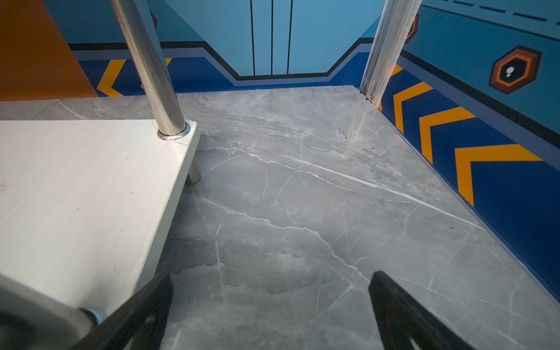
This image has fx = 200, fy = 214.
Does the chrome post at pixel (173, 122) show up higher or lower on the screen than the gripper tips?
higher
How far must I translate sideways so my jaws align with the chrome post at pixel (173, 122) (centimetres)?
9.1 centimetres left
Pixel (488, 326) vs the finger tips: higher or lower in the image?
lower
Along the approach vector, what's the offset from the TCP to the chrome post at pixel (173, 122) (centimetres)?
roughly 12.3 centimetres
